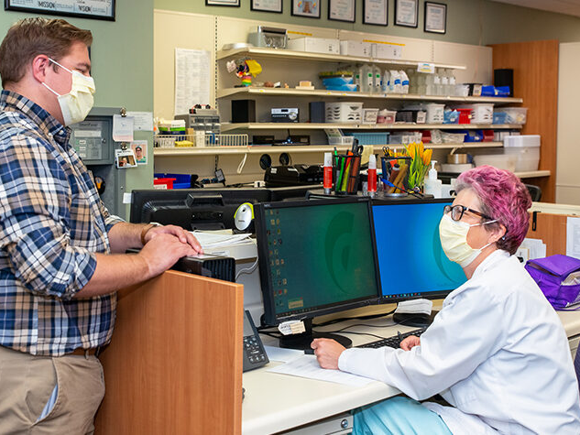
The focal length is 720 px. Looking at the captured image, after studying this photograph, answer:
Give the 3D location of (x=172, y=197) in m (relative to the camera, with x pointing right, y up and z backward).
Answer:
(-0.40, 0.07, -2.47)

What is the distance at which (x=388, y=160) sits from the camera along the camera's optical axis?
2770 mm

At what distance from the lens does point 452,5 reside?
736 centimetres

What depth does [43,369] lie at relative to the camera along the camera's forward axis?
1.59 m

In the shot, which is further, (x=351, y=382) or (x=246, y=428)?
(x=351, y=382)

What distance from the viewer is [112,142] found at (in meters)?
3.81

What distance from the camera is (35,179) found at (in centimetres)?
151

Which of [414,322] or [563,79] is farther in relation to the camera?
[563,79]

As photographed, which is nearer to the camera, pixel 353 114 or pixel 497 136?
pixel 353 114

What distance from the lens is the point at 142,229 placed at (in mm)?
1903

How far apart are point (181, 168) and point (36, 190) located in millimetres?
3671

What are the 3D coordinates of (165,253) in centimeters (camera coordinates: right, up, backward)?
(-29, -8, -166)

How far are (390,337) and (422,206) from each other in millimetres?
491

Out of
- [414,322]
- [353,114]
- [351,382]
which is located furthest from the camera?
[353,114]

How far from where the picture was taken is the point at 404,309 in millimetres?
2585

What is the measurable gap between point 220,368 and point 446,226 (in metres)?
0.83

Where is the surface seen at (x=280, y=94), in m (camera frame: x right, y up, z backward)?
(-0.07, 0.92, -5.42)

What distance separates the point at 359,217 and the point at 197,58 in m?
3.22

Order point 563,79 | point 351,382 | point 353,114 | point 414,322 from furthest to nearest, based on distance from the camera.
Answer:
point 563,79 > point 353,114 > point 414,322 > point 351,382

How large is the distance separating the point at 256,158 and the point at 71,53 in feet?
12.8

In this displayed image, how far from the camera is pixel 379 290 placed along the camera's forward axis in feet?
7.76

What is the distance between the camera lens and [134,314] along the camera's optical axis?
1738mm

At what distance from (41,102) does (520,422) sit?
1.39 m
